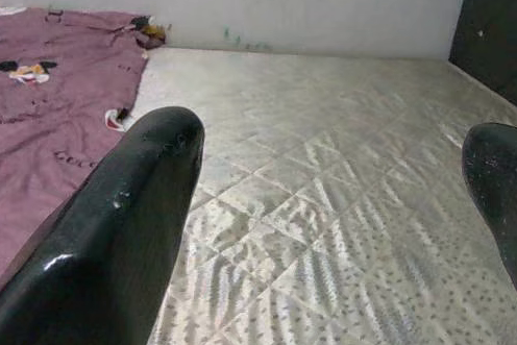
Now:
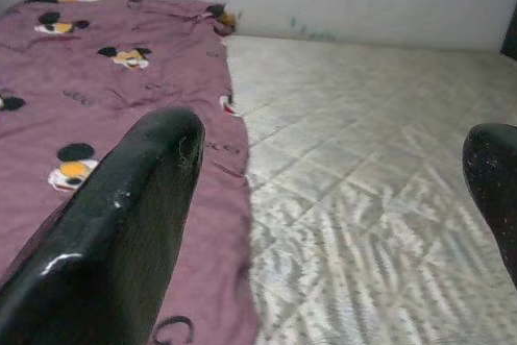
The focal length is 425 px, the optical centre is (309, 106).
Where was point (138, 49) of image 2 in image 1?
[42, 63]
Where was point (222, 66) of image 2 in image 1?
[131, 79]
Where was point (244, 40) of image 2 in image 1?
[170, 52]
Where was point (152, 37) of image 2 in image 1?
[64, 50]
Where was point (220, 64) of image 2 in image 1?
[129, 77]
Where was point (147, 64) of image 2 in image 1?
[47, 78]
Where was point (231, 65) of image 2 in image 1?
[146, 77]
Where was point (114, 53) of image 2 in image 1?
[13, 68]
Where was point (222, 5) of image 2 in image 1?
[147, 17]
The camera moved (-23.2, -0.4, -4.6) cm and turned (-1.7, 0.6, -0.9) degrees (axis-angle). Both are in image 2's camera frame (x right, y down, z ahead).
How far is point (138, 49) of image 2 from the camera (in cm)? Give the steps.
Same point in image 1: (42, 63)
Lens distortion: small
Without the rotation = (42, 63) rotated by (1.7, -0.6, 0.9) degrees = (36, 46)
Parallax in x = 36 − 138 = -102 px
Pixels from centre = 36 − 309 = -273 px
Depth = (focal length × move right − pixels from centre × move ahead) / parallax = (425 × (-23.2) − (-273) × (-4.6)) / (-102) = (-9860 − 1255.8) / (-102) = -11115.8 / (-102) = 109.0 cm
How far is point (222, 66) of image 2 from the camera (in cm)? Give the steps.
Same point in image 1: (131, 79)
Lens distortion: small
Without the rotation = (131, 79) rotated by (1.7, -0.6, 0.9) degrees = (126, 63)
Parallax in x = 126 − 222 = -96 px
Pixels from centre = 126 − 309 = -183 px
Depth = (focal length × move right − pixels from centre × move ahead) / parallax = (425 × (-23.2) − (-183) × (-4.6)) / (-96) = (-9860 − 841.8) / (-96) = -10701.8 / (-96) = 111.5 cm
